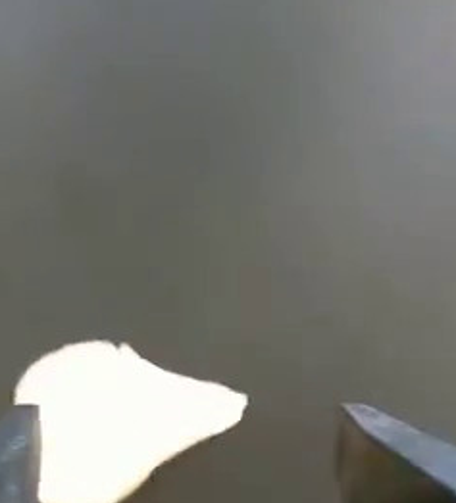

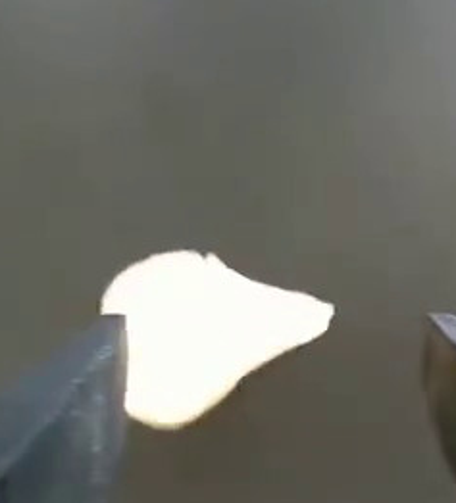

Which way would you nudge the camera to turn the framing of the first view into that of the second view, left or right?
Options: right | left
left
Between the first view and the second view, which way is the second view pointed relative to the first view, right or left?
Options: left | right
left
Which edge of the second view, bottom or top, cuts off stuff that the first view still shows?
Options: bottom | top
top
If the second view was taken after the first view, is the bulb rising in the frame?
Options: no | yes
yes
